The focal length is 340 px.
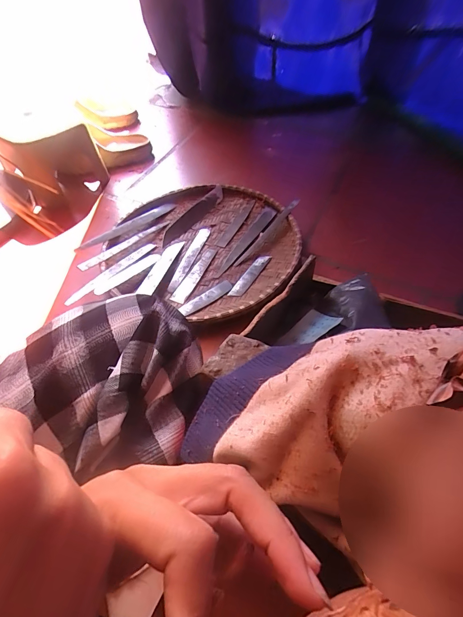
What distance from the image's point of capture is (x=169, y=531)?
11.7cm

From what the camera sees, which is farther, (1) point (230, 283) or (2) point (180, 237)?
(2) point (180, 237)

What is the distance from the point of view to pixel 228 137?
86.8 cm

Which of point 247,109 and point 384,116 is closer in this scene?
point 384,116

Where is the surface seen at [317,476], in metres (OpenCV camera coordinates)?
(0.058, 0.113, 0.229)

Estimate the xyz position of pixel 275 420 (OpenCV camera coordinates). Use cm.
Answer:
(3.1, 7.8, 23.7)

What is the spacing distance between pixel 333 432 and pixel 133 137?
2.603 feet

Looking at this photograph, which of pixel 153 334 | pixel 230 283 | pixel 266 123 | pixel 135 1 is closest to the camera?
pixel 153 334

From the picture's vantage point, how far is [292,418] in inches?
9.13

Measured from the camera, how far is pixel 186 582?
108 millimetres

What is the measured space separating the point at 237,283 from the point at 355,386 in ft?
1.111

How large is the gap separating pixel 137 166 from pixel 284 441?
0.718 meters

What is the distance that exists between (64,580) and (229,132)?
926 mm

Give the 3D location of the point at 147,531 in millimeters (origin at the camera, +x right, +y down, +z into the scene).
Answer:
(-29, 77, 118)

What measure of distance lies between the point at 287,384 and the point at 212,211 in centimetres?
48.4

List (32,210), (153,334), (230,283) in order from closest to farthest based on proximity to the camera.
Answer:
(153,334)
(230,283)
(32,210)

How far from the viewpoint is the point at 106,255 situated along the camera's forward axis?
572 mm

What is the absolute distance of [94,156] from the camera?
707mm

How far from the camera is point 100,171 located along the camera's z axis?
28.56 inches

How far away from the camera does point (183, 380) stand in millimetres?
338

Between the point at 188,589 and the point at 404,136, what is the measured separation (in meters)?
0.916

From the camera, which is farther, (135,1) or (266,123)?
(135,1)

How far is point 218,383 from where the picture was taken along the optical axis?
0.979 feet
